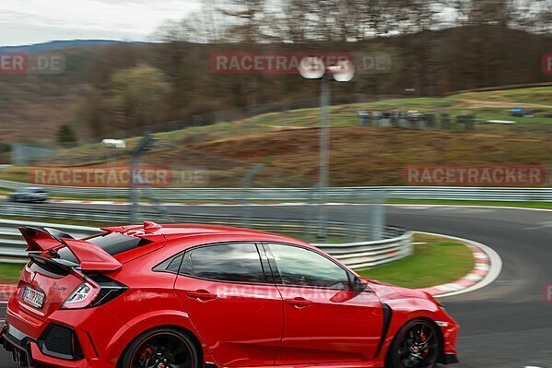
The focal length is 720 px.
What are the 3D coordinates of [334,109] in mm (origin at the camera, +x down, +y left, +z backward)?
(-6121, -4843, -59094)

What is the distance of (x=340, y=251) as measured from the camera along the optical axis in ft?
48.3

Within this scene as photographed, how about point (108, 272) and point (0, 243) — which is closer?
point (108, 272)

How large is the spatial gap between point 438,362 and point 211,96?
7036 centimetres

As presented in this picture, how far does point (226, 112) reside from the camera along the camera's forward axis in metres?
61.8

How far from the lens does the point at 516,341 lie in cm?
878

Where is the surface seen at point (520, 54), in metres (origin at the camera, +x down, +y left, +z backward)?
(-14.28, -27.01, -79.06)

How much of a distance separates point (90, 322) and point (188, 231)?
4.18 ft

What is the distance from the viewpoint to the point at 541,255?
18014 millimetres

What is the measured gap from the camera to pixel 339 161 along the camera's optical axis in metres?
45.1

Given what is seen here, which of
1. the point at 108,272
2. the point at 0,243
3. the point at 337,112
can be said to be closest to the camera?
the point at 108,272

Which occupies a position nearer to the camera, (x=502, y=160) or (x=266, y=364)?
(x=266, y=364)

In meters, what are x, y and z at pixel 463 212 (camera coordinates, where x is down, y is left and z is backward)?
(1.16, -7.64, -29.00)

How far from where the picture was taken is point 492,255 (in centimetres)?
1773

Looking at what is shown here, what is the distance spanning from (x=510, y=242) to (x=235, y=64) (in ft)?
185

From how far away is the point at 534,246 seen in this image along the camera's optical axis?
1940cm

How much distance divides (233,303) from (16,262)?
859 cm

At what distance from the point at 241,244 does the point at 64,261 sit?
142cm

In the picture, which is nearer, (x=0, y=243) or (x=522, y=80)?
(x=0, y=243)

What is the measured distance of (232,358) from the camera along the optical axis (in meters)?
5.70

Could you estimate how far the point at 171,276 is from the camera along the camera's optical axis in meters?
5.62

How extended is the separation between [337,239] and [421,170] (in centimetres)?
2676

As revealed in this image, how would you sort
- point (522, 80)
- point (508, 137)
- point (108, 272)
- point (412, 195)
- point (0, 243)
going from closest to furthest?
point (108, 272) < point (0, 243) < point (412, 195) < point (508, 137) < point (522, 80)
